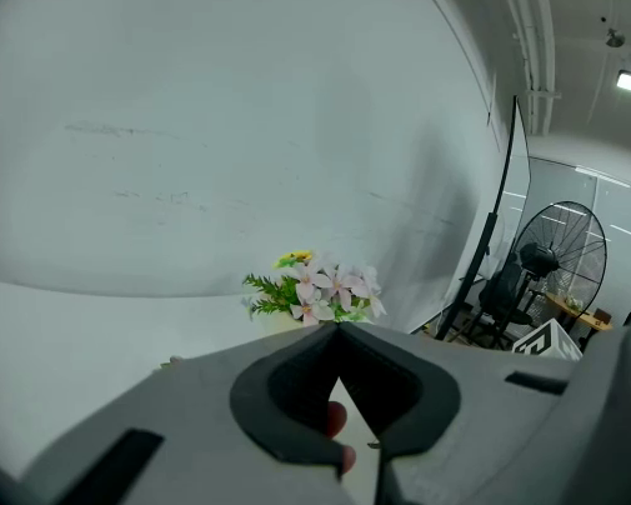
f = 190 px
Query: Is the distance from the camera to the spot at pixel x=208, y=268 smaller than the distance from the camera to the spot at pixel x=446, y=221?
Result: yes
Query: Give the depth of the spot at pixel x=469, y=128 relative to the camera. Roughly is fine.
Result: 34 in
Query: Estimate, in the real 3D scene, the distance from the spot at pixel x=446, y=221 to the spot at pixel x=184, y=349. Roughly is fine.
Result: 56 in
